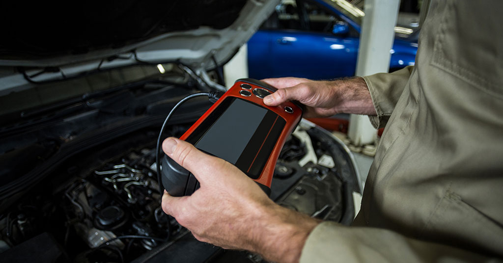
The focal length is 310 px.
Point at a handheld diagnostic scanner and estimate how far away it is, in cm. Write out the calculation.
Position in the image: (237, 136)
Edges: (163, 184), (294, 101)
Apparent span = √((294 - 163)² + (184 - 101)²) = 155 px
Physical span ≈ 20.6 cm
Depth = focal length × physical span / apparent span = 310 × 20.6 / 155 = 41.2 cm
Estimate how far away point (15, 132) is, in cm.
60.2
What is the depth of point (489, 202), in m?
0.256
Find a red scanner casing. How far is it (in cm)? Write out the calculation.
Position in the image: (276, 109)
Edges: (229, 88), (283, 145)
Apparent span = √((283 - 229)² + (145 - 88)²) = 79 px
Physical span ≈ 11.7 cm
Depth = focal length × physical span / apparent span = 310 × 11.7 / 79 = 45.9 cm
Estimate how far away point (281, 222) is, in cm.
28.6
